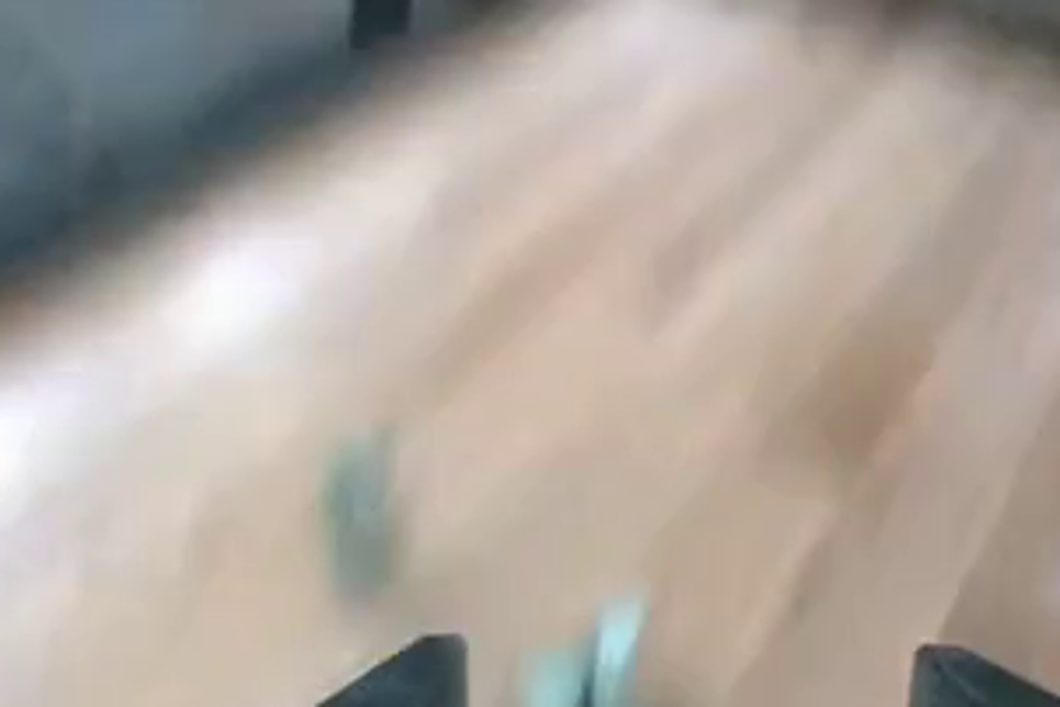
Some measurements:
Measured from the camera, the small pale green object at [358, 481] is 340 millimetres away.
